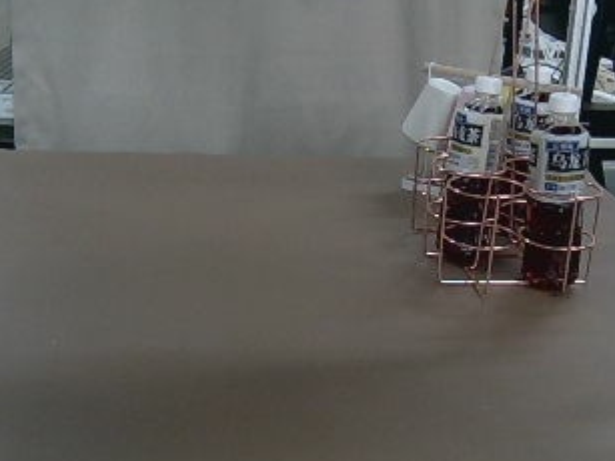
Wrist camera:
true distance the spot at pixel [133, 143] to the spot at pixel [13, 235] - 1.0 meters
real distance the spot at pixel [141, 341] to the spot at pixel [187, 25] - 1.3 meters
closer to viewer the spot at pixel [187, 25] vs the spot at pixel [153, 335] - the spot at pixel [153, 335]
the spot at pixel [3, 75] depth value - 2.3 meters
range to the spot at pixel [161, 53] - 2.0 meters
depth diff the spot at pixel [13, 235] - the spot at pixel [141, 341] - 0.3 meters
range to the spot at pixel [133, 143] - 2.1 meters
